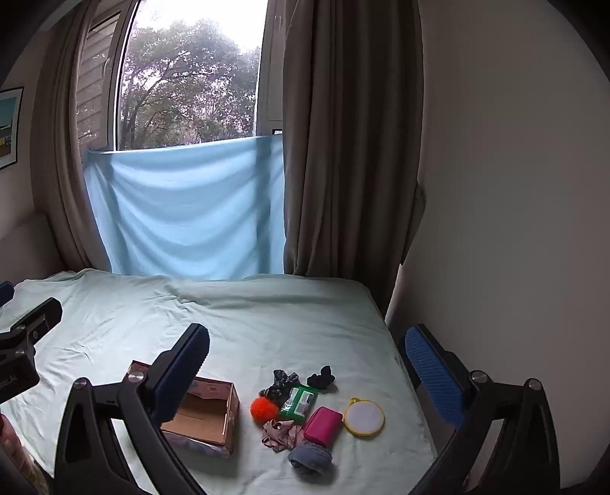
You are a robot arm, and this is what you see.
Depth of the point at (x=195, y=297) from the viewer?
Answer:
857 mm
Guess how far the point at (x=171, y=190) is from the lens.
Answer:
1003 mm
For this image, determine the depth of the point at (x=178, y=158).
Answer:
934 mm
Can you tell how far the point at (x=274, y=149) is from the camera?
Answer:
977 mm
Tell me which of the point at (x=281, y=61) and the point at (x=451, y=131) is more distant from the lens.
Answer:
The point at (x=281, y=61)
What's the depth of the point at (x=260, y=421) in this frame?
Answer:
466 mm
